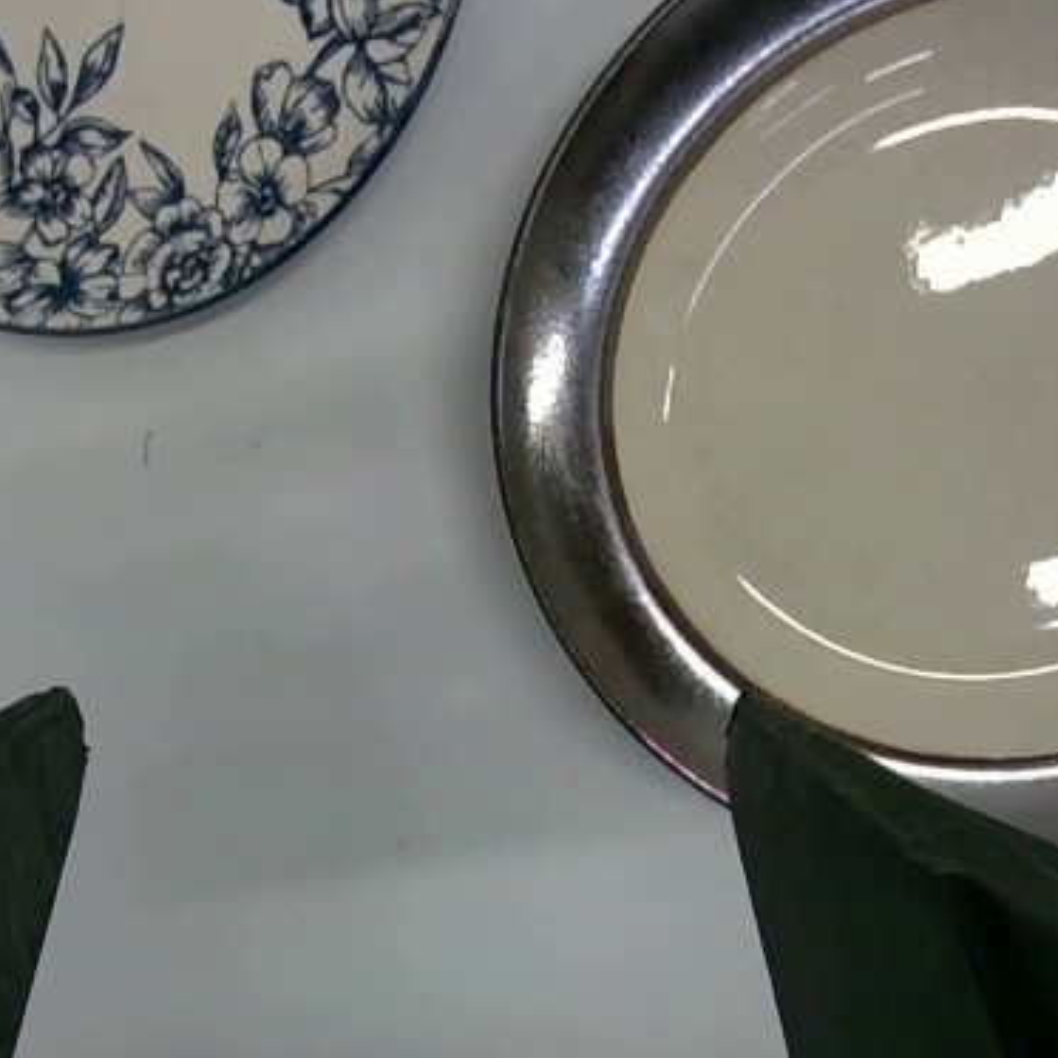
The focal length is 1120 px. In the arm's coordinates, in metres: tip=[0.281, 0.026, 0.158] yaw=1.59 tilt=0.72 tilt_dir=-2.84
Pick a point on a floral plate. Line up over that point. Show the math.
Floral plate: at (66, 117)
Spot straight below the gripper: (548, 569)
Gap right in the picture ≈ -0.127 m
Gap up in the picture ≈ 0.113 m
Picture right, in the arm's axes = (cos(yaw), sin(yaw)) = (cos(1.59), sin(1.59)) = (-0.019, 1.000)
Picture up, in the arm's axes = (-sin(yaw), cos(yaw)) = (-1.000, -0.019)
Move = gap right * picture right + gap up * picture up = -0.127 * (-0.019, 1.000) + 0.113 * (-1.000, -0.019) = (-0.111, -0.129) m
New position = tip + move = (0.281, 0.026) + (-0.111, -0.129) = (0.170, -0.103) m
Length of the move = sqrt((-0.111)^2 + (-0.129)^2) = 0.170 m
Lined up before moving (within 0.02 m)? 0.170 >= 0.02, so no
